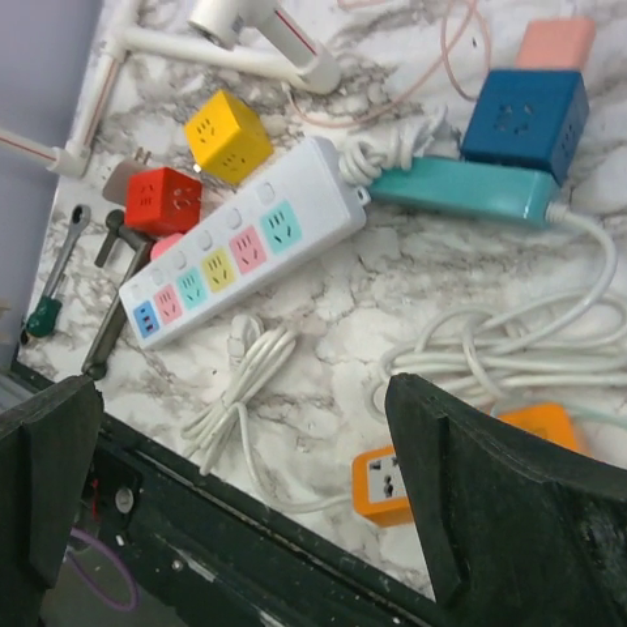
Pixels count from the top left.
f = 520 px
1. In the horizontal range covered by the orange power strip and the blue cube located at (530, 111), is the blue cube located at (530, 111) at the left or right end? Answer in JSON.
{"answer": "right"}
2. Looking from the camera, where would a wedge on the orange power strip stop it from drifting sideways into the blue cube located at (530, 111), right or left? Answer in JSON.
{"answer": "right"}
